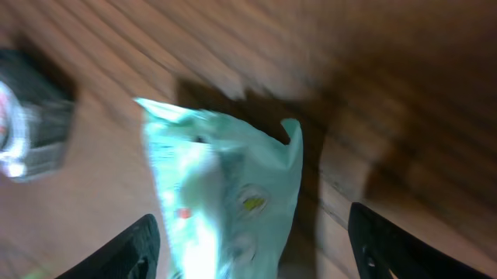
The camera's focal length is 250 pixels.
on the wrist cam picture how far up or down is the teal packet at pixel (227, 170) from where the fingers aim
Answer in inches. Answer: Up by 1.0 inches.
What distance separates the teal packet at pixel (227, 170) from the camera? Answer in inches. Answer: 3.5 inches.
